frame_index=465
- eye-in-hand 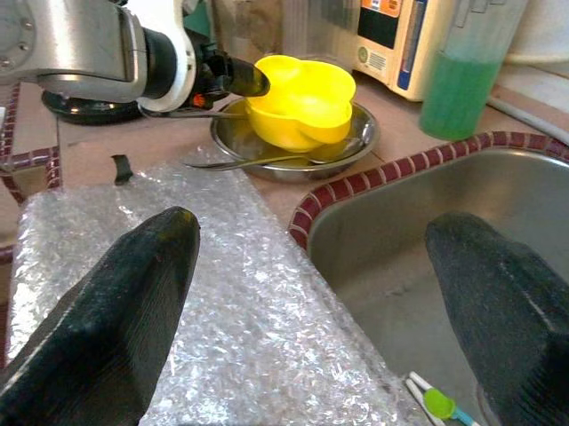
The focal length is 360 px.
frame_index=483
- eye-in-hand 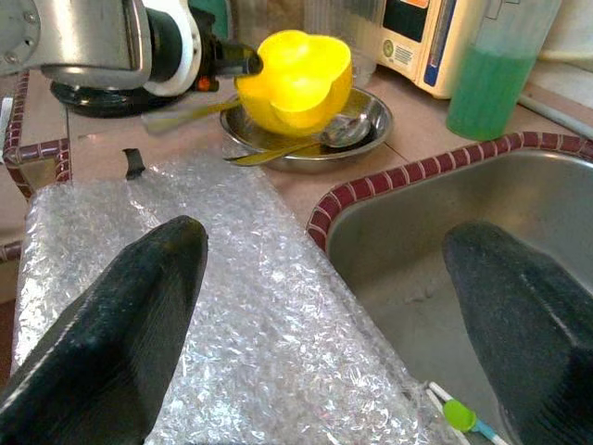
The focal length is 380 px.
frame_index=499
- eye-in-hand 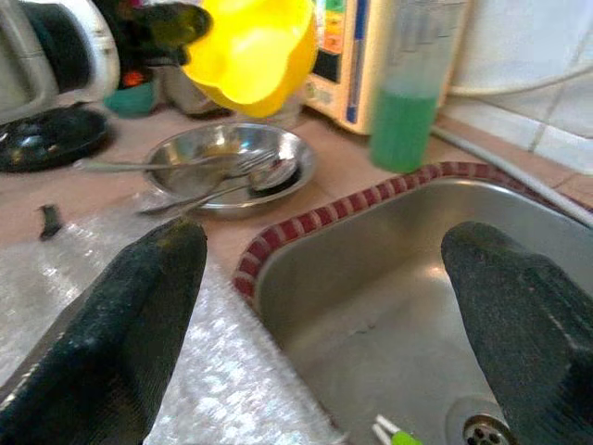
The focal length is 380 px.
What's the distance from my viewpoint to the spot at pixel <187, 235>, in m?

The camera is 0.089 meters from the spot at pixel <187, 235>.

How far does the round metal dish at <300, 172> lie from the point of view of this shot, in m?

It's about 0.364 meters away.

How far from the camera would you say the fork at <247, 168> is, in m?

About 0.391 meters from the camera.

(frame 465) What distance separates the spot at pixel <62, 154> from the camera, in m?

The depth is 0.371 meters.

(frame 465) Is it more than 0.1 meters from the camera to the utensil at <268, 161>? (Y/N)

Y

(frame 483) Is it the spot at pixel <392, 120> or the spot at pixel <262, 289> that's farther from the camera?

It's the spot at pixel <392, 120>.

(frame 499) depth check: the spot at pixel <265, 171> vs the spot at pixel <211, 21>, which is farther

The spot at pixel <265, 171> is more distant.

